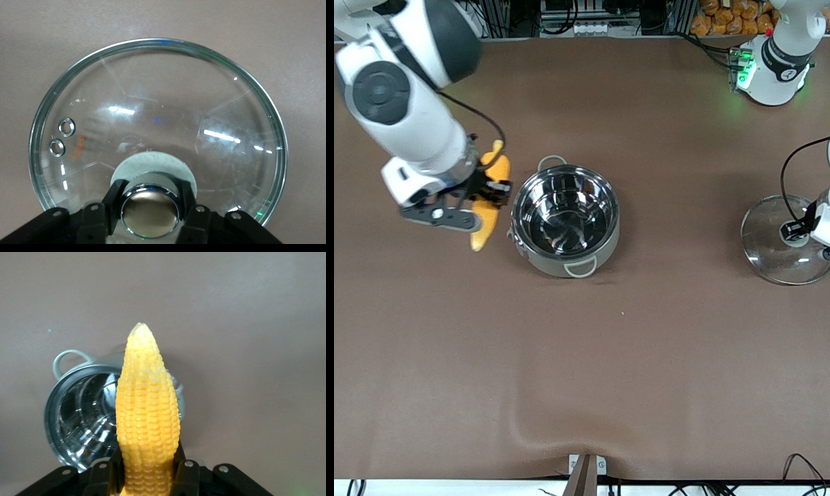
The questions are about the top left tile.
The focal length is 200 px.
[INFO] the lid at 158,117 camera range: 0.194 metres
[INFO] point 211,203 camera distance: 0.214 metres
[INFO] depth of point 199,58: 0.181 metres
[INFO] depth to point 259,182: 0.206 metres
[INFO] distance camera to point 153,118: 0.194 metres
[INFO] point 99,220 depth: 0.100 metres
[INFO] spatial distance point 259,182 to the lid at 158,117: 0.126 metres
